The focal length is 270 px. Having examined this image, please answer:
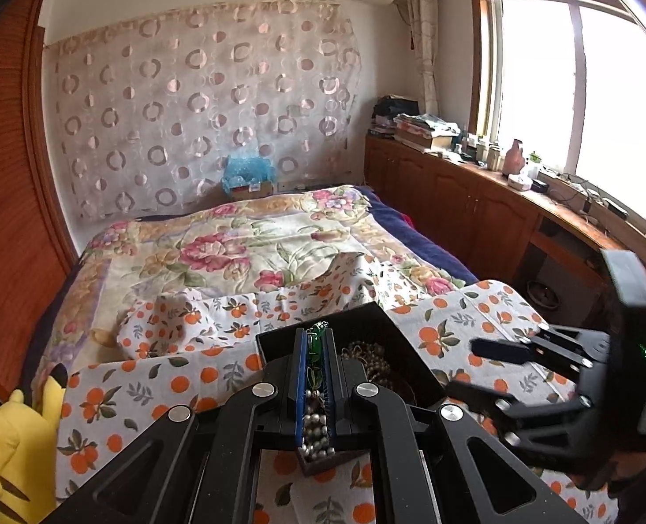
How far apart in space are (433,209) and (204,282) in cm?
140.1

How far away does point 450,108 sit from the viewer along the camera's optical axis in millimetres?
1636

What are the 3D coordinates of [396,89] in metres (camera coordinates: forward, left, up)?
(1.889, -0.622, 1.450)

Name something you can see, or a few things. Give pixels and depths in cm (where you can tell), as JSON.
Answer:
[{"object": "wooden cabinet", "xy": [469, 199], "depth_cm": 131.8}, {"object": "floral bedspread", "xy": [248, 247], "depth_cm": 99.0}, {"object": "yellow plush toy", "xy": [15, 446]}, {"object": "box", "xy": [372, 318], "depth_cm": 27.4}]

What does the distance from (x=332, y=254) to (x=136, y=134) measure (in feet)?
5.180

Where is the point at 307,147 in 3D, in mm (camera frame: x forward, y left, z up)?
(1911, 114, 859)

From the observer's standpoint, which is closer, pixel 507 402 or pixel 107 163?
pixel 507 402

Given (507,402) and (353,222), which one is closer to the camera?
(507,402)

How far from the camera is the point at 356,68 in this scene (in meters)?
1.688

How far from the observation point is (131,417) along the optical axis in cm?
19.2

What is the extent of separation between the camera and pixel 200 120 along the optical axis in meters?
1.527

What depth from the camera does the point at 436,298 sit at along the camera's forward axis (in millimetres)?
362

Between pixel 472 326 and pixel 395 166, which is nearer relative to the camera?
pixel 472 326

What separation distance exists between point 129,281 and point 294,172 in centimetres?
148.7

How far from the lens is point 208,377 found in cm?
24.9

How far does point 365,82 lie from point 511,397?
2.246m

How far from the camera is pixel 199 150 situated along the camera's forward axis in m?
1.634

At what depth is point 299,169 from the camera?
1986 mm
